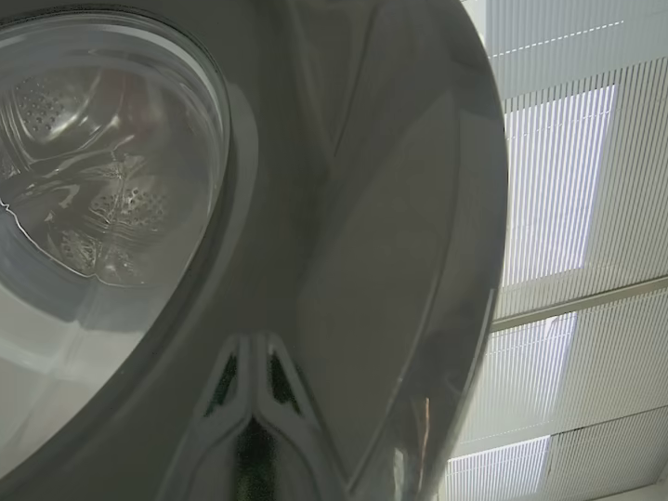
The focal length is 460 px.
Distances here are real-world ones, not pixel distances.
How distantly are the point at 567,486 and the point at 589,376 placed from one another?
3.092 feet

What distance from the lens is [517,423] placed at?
2.426 m

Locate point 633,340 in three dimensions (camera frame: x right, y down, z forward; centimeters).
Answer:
(138.4, 42.5, 223.1)

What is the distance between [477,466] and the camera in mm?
2559

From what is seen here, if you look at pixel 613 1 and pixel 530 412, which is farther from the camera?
pixel 530 412

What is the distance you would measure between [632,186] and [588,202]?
0.153m

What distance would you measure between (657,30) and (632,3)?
0.421 feet

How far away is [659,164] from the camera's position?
173.7cm

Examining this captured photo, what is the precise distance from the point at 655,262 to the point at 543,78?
3.247 feet

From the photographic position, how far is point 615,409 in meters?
2.464

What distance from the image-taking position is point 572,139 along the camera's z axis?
163.7 centimetres

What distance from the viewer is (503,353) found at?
215.6 centimetres

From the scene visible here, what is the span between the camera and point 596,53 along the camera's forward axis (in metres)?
1.496

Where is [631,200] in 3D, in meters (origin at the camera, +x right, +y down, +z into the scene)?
(1.078, -0.176, 1.804)

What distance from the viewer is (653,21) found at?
57.90 inches

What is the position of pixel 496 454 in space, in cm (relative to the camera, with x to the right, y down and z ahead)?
(90.6, 113.6, 253.1)

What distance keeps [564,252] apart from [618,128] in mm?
479

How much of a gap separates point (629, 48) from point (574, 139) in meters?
0.287

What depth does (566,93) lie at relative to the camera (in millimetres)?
1549
